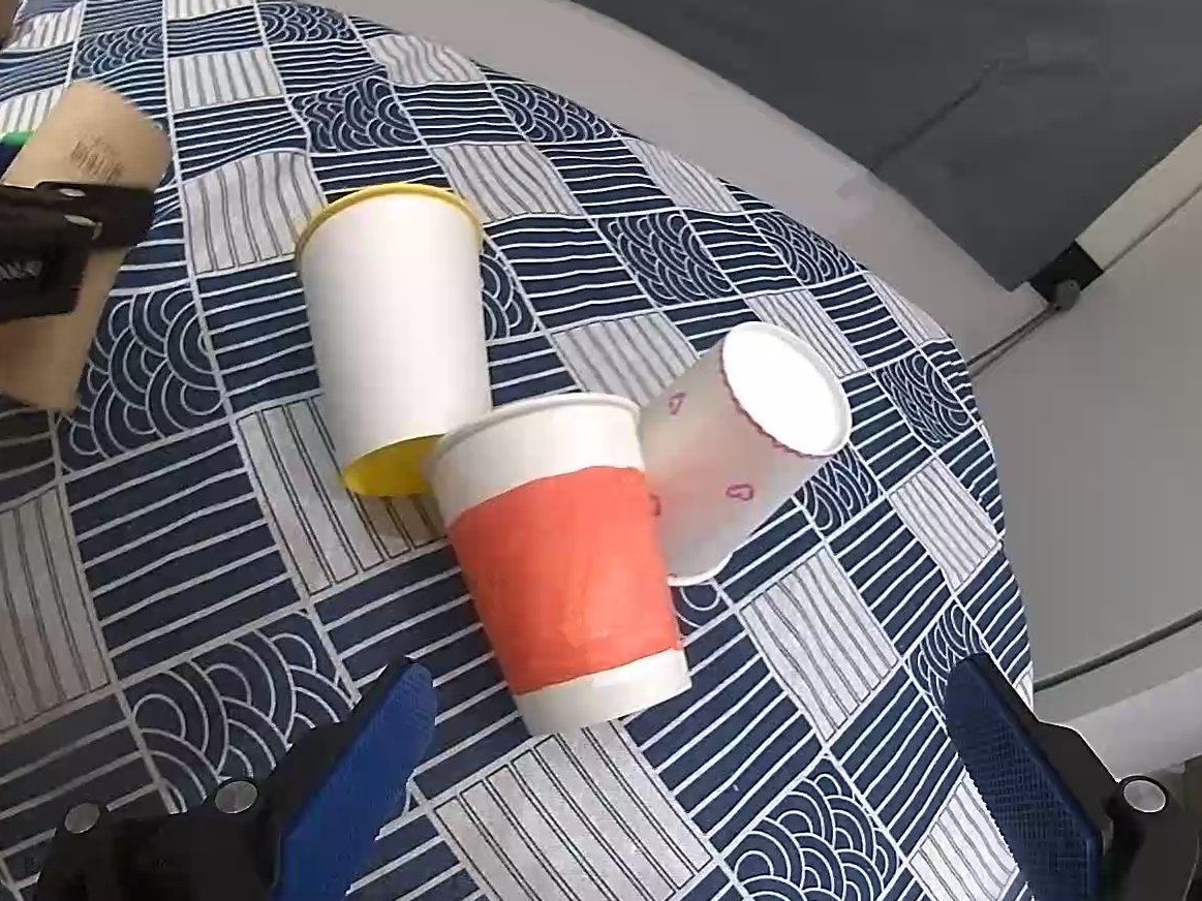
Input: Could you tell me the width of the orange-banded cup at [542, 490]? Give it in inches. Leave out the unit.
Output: 2.3
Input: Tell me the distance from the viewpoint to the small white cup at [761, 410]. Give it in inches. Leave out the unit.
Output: 7.5
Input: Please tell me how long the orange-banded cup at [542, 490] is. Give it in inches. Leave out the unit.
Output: 3.5
